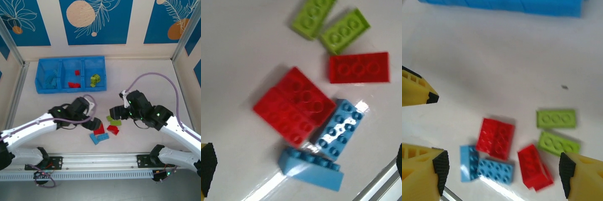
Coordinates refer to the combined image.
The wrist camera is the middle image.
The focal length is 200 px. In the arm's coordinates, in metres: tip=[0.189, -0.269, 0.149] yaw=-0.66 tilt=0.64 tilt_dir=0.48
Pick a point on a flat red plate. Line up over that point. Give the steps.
Flat red plate: pixel (292, 107)
Spot straight below the gripper: (272, 127)
Gap right in the image ~ 0.020 m
Gap up in the image ~ 0.020 m
Image right, in the arm's axes = (cos(yaw), sin(yaw)) = (cos(-0.66), sin(-0.66)) = (0.790, -0.613)
Image up, in the arm's axes = (-sin(yaw), cos(yaw)) = (0.613, 0.790)
Move = gap right * image right + gap up * image up = 0.020 * (0.790, -0.613) + 0.020 * (0.613, 0.790) = (0.028, 0.004) m
Goal = tip + move = (0.189, -0.269) + (0.028, 0.004) = (0.217, -0.265) m
Distance to move = sqrt(0.028**2 + 0.004**2) = 0.028 m
Lined up before moving (within 0.02 m)? 0.028 >= 0.02, so no
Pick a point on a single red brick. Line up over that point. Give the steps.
Single red brick: pixel (359, 67)
Spot straight below the gripper: (272, 127)
Gap right in the image ~ 0.092 m
Gap up in the image ~ 0.063 m
Image right, in the arm's axes = (cos(yaw), sin(yaw)) = (cos(-0.66), sin(-0.66)) = (0.790, -0.613)
Image up, in the arm's axes = (-sin(yaw), cos(yaw)) = (0.613, 0.790)
Move = gap right * image right + gap up * image up = 0.092 * (0.790, -0.613) + 0.063 * (0.613, 0.790) = (0.111, -0.007) m
Goal = tip + move = (0.189, -0.269) + (0.111, -0.007) = (0.300, -0.276) m
Distance to move = sqrt(0.111**2 + (-0.007)**2) = 0.111 m
Lined up before moving (within 0.02 m)? 0.111 >= 0.02, so no
